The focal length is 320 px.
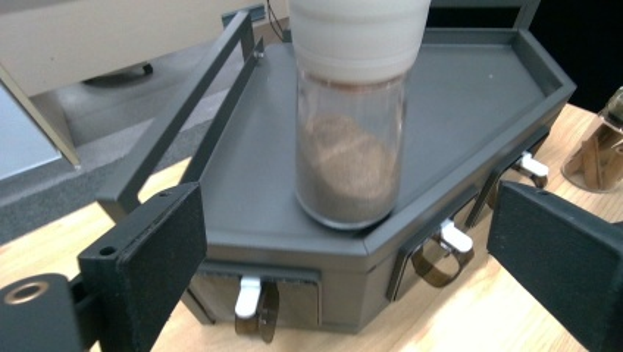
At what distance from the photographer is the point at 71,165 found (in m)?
1.304

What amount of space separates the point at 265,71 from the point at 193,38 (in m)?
1.188

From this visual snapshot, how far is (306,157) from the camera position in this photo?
0.562ft

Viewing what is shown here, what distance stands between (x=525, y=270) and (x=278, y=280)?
0.123 m

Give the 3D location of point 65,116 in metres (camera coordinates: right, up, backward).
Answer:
(-1.222, 0.298, -1.569)

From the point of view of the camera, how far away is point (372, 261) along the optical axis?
0.166 meters

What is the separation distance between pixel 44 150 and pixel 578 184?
1536 mm

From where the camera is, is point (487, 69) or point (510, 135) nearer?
point (510, 135)

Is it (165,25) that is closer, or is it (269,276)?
(269,276)

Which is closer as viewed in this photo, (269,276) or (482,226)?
(269,276)

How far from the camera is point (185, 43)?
1.324 metres

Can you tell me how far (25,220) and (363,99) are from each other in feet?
4.724

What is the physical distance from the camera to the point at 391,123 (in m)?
0.158

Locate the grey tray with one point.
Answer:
(470,94)

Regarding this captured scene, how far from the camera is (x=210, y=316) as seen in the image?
0.817 ft

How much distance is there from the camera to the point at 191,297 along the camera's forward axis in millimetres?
219

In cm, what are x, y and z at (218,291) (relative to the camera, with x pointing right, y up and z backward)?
(-5.9, -7.2, -20.0)

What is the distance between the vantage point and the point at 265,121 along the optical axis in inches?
10.90
